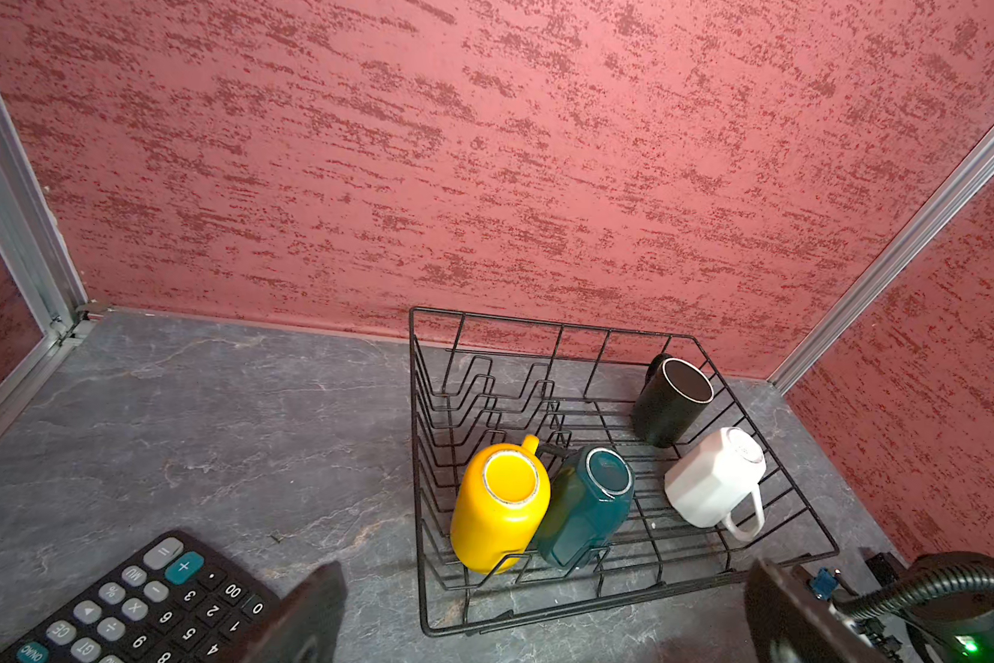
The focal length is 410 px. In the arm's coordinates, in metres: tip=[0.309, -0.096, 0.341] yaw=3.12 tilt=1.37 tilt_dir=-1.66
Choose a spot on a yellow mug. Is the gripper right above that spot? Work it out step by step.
Yellow mug: at (502, 498)
Where the gripper would land: below the image
Offset right in the image ≈ 0.036 m
Offset up in the image ≈ 0.154 m
Image right, in the arm's axes = (cos(yaw), sin(yaw)) = (cos(3.12), sin(3.12)) = (-1.000, 0.022)
Image up, in the arm's axes = (-sin(yaw), cos(yaw)) = (-0.022, -1.000)
Move = offset right × image right + offset up × image up = 0.036 × (-1.000, 0.022) + 0.154 × (-0.022, -1.000) = (-0.039, -0.153) m
Goal = tip + move = (0.309, -0.096) + (-0.039, -0.153) = (0.270, -0.249) m
Length of the move = √((-0.039)² + (-0.153)²) = 0.158 m
Lined up (within 0.02 m)? 0.158 ≥ 0.02, so no
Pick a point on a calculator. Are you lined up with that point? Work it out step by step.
Calculator: at (118, 651)
Where the gripper would land: below the image
Offset right in the image ≈ -0.204 m
Offset up in the image ≈ 0.059 m
Image right, in the arm's axes = (cos(yaw), sin(yaw)) = (cos(3.12), sin(3.12)) = (-1.000, 0.022)
Image up, in the arm's axes = (-sin(yaw), cos(yaw)) = (-0.022, -1.000)
Move = offset right × image right + offset up × image up = -0.204 × (-1.000, 0.022) + 0.059 × (-0.022, -1.000) = (0.203, -0.063) m
Goal = tip + move = (0.309, -0.096) + (0.203, -0.063) = (0.512, -0.159) m
Length of the move = √(0.203² + (-0.063)²) = 0.213 m
Lined up (within 0.02 m)? 0.213 ≥ 0.02, so no
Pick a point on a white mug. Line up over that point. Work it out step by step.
White mug: at (718, 473)
Where the gripper would land: below the image
Offset right in the image ≈ 0.295 m
Offset up in the image ≈ 0.242 m
Image right, in the arm's axes = (cos(yaw), sin(yaw)) = (cos(3.12), sin(3.12)) = (-1.000, 0.022)
Image up, in the arm's axes = (-sin(yaw), cos(yaw)) = (-0.022, -1.000)
Move = offset right × image right + offset up × image up = 0.295 × (-1.000, 0.022) + 0.242 × (-0.022, -1.000) = (-0.300, -0.236) m
Goal = tip + move = (0.309, -0.096) + (-0.300, -0.236) = (0.009, -0.332) m
Length of the move = √((-0.300)² + (-0.236)²) = 0.382 m
Lined up before the move (within 0.02 m)? 0.382 ≥ 0.02, so no
